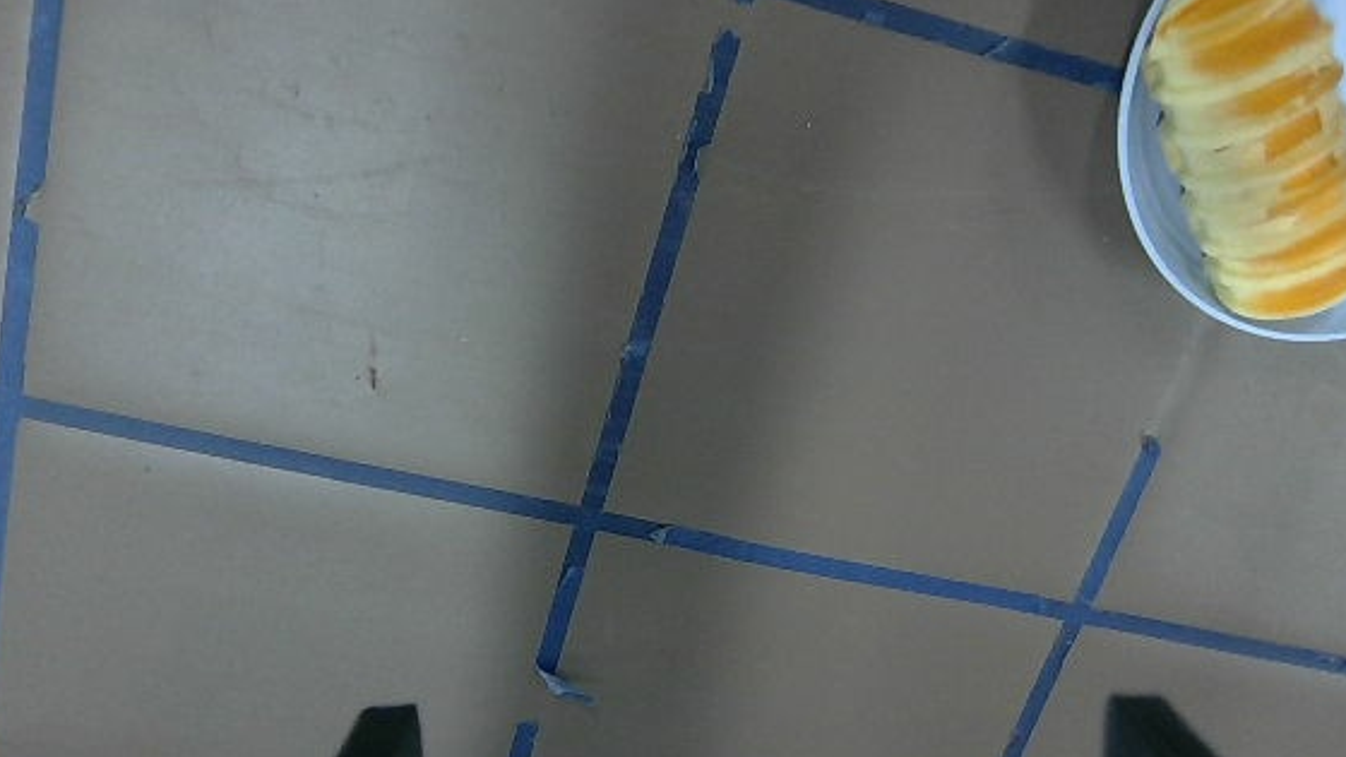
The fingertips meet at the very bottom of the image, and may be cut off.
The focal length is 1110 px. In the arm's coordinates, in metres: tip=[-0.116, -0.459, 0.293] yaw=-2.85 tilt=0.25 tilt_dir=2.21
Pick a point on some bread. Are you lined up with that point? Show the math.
Bread: pixel (1246, 70)
Going straight down, the gripper lands at: (630, 217)
Error right in the picture ≈ 0.220 m
Error up in the picture ≈ 0.058 m
Picture right, in the arm's axes = (cos(yaw), sin(yaw)) = (cos(-2.85), sin(-2.85)) = (-0.958, -0.287)
Picture up, in the arm's axes = (-sin(yaw), cos(yaw)) = (0.287, -0.958)
Move = error right × picture right + error up × picture up = 0.220 × (-0.958, -0.287) + 0.058 × (0.287, -0.958) = (-0.194, -0.119) m
Target = tip + move = (-0.116, -0.459) + (-0.194, -0.119) = (-0.310, -0.578) m
Length of the move = √((-0.194)² + (-0.119)²) = 0.228 m
Lined up (within 0.02 m)? 0.228 ≥ 0.02, so no
